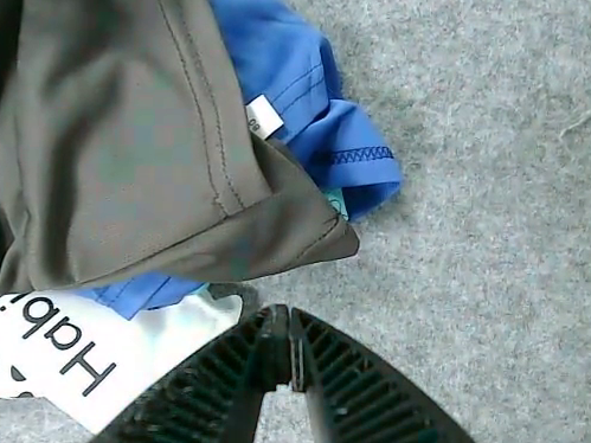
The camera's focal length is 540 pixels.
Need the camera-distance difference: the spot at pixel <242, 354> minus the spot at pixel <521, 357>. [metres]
-0.155
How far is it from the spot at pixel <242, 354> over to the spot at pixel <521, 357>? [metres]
0.203
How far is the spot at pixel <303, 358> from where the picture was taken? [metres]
0.115
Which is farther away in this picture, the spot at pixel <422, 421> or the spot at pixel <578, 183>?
spot at pixel <578, 183>
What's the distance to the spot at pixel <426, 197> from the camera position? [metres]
0.269
